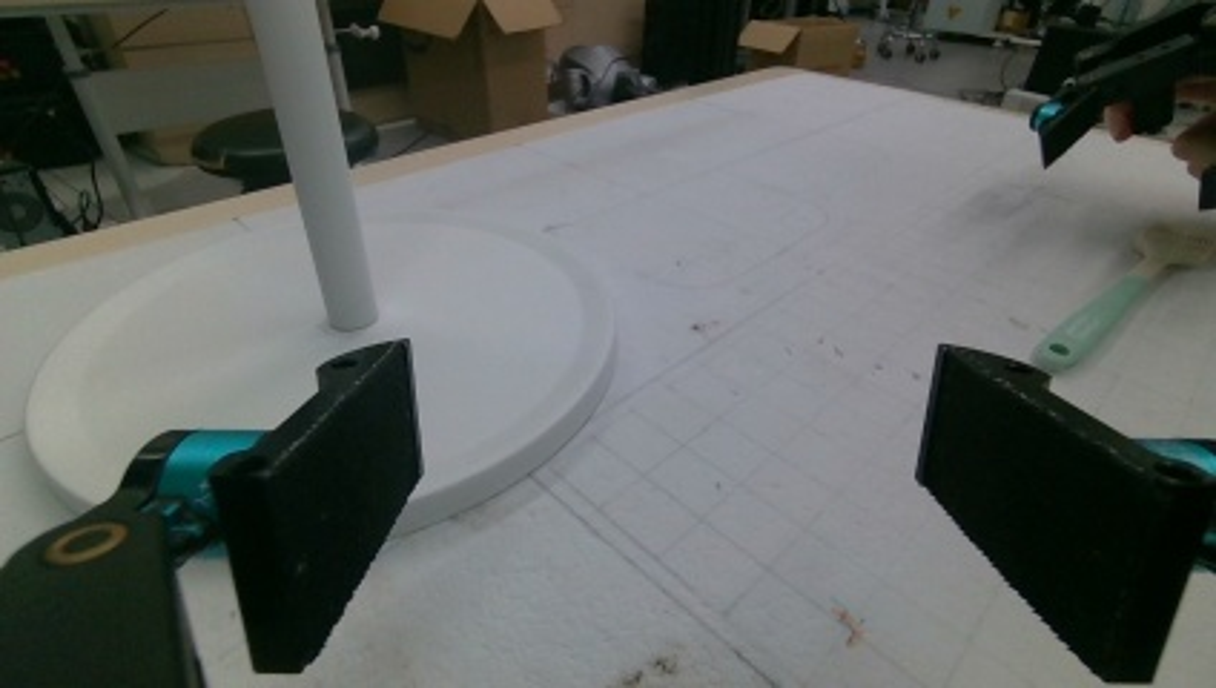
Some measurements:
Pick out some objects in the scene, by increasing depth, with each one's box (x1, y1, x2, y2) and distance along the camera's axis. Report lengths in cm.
1. white round stand: [26, 215, 614, 533], 24.3 cm
2. black stool: [192, 109, 379, 192], 105.0 cm
3. cardboard box: [115, 40, 258, 69], 197.6 cm
4. cardboard box: [379, 0, 562, 138], 218.5 cm
5. cardboard box: [740, 17, 860, 75], 272.4 cm

